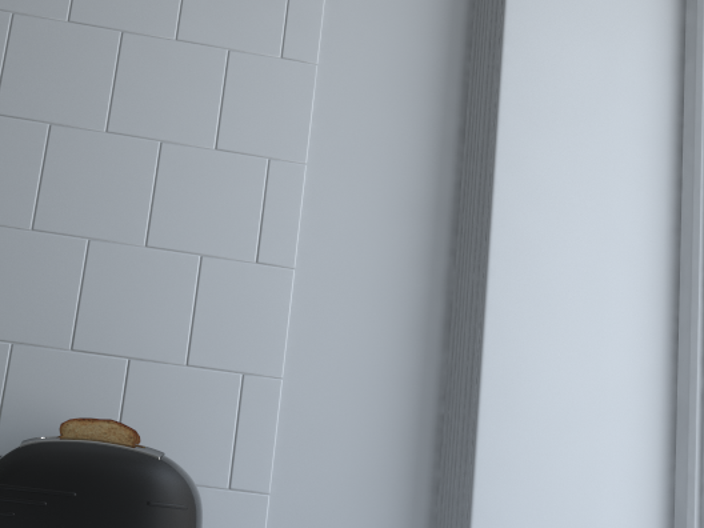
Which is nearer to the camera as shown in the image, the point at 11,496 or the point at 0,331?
the point at 11,496

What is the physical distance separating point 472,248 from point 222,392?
433mm

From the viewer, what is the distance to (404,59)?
1898 millimetres

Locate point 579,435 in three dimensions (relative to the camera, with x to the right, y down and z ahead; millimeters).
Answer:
(327, 246, 1731)

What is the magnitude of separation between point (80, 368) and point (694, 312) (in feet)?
2.94

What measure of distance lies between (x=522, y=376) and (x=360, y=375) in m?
0.24

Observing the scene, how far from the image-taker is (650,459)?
1.75m

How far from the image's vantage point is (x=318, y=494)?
5.64 feet

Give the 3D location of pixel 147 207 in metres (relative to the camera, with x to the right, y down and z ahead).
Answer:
(-0.31, -0.08, 1.75)

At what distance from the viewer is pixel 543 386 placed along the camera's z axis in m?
1.74

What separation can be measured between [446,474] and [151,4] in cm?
84

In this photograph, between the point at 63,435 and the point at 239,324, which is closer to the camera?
the point at 63,435

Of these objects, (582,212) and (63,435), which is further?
(582,212)

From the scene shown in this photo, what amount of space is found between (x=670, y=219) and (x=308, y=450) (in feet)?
2.15

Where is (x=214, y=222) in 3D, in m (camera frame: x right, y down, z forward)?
(-0.21, -0.06, 1.77)

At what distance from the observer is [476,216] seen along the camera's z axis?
71.0 inches

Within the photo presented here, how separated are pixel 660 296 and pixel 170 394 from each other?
2.45ft

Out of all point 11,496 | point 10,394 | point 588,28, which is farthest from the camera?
point 588,28

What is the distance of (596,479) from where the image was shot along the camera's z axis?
1.72 meters

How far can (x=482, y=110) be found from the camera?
6.07 ft

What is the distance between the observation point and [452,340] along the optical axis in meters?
1.80

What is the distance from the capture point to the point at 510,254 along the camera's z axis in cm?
177

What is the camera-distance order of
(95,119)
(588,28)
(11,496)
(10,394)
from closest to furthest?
(11,496) → (10,394) → (95,119) → (588,28)
